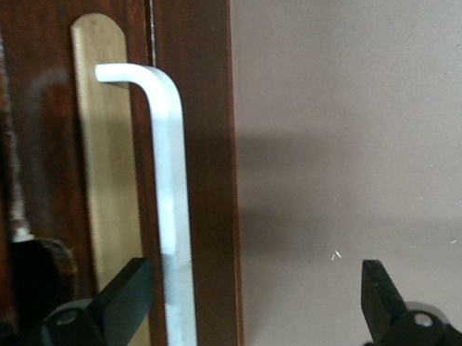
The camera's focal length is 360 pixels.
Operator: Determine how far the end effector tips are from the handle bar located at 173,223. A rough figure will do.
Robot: 2 in
